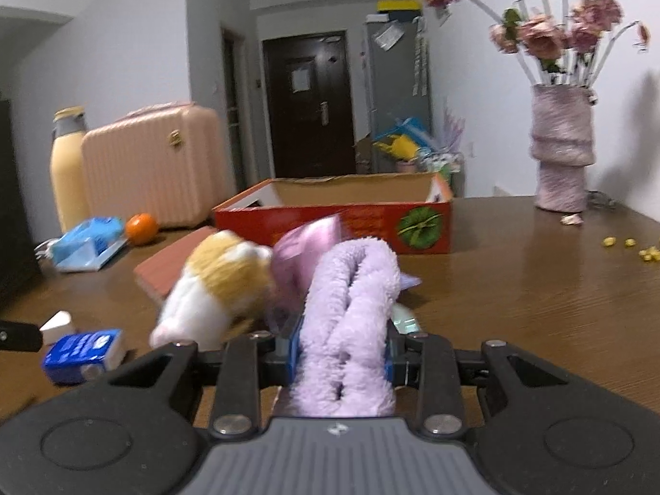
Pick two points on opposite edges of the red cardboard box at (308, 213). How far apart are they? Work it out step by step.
Physical size: about 32.5 cm
Endpoints: (214, 213), (451, 213)
Size in the image = 451 - 214 = 237 px
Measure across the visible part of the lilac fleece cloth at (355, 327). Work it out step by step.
Physical size: about 2.7 cm
Endpoints: (302, 325), (385, 329)
Size in the image = sqrt((385 - 302)^2 + (329 - 325)^2) = 83 px
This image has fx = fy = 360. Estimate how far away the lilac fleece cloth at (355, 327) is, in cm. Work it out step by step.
Distance from the camera = focal length * physical size / size in the image = 360 * 2.7 / 83 = 11.7 cm
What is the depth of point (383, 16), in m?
2.762
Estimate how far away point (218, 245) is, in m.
0.265
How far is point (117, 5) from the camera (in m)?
2.309
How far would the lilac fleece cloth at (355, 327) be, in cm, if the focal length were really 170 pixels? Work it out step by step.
Distance from the camera = focal length * physical size / size in the image = 170 * 2.7 / 83 = 5.5 cm
